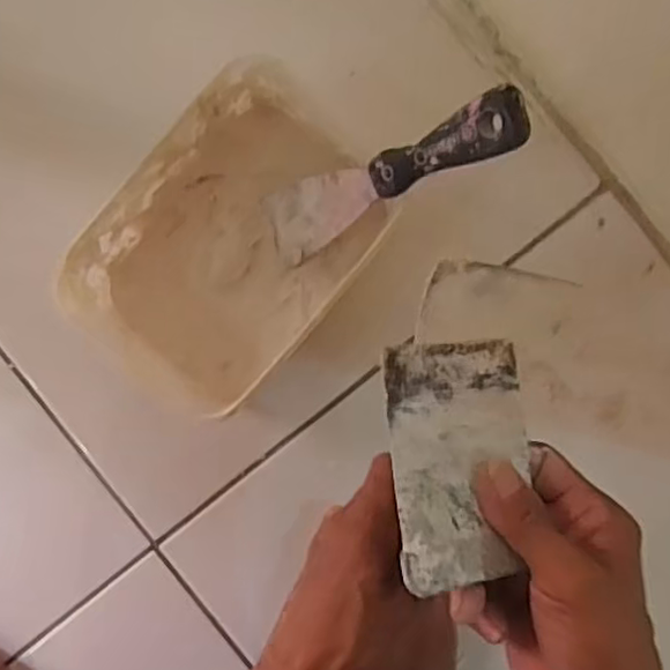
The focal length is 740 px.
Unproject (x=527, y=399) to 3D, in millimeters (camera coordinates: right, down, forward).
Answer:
(130, 44, 501)

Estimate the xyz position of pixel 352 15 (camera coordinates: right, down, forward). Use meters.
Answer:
(0.012, -0.220, 0.517)

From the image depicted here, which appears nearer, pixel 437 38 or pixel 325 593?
pixel 325 593

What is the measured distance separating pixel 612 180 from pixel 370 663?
13.98 inches

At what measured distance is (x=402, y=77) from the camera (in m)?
0.512

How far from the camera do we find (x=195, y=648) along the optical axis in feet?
1.803

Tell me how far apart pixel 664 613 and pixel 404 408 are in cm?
31.2

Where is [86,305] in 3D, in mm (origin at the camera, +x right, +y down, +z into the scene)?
(-159, -19, 471)

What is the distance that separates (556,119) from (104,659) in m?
0.500

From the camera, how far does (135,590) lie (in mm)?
543

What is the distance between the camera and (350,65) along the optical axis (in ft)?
1.701

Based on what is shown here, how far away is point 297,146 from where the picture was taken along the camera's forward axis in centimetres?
49.0

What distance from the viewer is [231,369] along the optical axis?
0.490m

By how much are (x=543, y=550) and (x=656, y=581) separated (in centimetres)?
24.7

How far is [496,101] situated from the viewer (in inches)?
13.92

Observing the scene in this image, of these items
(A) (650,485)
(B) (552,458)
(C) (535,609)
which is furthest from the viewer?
(A) (650,485)

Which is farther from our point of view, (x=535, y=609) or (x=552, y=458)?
(x=552, y=458)

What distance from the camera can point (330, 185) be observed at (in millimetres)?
453

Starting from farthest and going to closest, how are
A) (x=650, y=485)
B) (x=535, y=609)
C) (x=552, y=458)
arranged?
(x=650, y=485), (x=552, y=458), (x=535, y=609)

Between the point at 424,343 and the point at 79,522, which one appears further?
the point at 79,522

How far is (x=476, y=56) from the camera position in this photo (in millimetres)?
512

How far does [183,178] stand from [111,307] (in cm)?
9.8

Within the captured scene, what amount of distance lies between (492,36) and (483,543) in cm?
35.2
